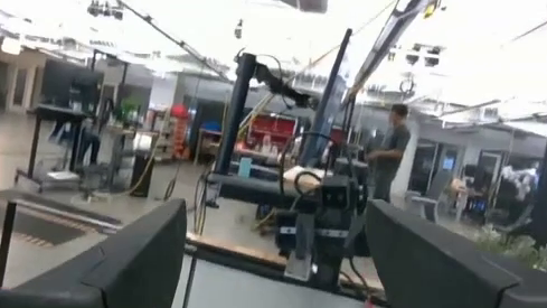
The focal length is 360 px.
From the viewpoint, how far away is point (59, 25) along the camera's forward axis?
3772mm

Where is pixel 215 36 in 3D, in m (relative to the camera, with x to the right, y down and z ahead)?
(-0.648, -1.297, 3.952)

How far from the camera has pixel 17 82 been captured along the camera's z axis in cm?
375.7

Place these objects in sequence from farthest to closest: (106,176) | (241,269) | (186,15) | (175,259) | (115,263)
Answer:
(186,15), (106,176), (241,269), (175,259), (115,263)

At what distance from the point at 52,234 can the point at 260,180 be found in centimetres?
165.9

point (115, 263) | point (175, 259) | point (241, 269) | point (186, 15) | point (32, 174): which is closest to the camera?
point (115, 263)

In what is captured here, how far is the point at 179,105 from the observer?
387.1cm

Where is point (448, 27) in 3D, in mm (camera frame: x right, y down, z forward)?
(1562, -1140, 3369)

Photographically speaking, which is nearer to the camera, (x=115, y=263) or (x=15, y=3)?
(x=115, y=263)

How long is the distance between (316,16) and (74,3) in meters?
2.539

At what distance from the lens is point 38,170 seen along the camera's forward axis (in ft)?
10.392

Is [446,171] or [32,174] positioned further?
[446,171]

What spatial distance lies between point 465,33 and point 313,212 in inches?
136.16

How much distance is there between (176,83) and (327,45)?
5.503 ft

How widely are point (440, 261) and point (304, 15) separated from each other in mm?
3686

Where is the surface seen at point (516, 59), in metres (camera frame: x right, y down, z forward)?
(2.099, -0.818, 3.293)

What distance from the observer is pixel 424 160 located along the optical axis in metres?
3.639

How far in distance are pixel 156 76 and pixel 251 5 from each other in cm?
124.8

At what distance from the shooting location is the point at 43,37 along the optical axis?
3.802 metres

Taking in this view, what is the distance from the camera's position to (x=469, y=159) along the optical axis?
3.475m

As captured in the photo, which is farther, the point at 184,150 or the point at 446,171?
the point at 184,150

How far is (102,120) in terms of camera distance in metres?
3.628

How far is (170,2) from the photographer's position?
141.86 inches
